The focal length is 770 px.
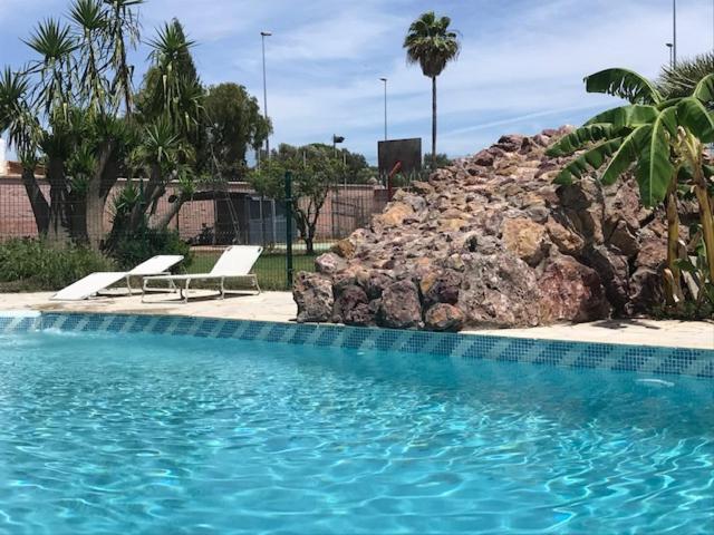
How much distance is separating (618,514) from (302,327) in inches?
251

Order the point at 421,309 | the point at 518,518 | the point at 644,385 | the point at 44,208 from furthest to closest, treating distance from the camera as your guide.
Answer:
the point at 44,208 → the point at 421,309 → the point at 644,385 → the point at 518,518

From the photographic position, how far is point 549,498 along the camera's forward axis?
14.6 ft

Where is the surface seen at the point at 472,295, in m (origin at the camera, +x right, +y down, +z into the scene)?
(1.43, 0.35, 9.48)

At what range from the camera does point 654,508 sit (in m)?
4.25

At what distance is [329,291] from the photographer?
1041cm

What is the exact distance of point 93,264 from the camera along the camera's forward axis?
1664 cm

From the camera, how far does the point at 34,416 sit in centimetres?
657

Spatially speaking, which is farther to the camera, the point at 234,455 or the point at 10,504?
the point at 234,455

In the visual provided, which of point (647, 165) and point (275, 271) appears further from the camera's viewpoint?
point (275, 271)

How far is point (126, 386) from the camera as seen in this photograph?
786cm

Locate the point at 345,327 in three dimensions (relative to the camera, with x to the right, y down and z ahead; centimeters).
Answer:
(-15, 77, 986)

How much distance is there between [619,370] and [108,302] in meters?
9.07

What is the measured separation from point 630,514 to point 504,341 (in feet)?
14.8

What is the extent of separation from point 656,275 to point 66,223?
45.0ft

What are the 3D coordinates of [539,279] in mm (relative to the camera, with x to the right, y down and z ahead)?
(2367, 152, 9969)

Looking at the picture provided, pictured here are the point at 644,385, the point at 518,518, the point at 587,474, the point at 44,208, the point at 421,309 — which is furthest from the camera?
the point at 44,208

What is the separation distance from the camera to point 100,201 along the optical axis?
18547mm

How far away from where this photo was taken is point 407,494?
4.54 metres

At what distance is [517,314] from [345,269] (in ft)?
8.57

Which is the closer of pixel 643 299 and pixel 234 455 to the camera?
pixel 234 455

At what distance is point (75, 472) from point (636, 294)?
7.65m

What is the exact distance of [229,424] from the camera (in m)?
6.27
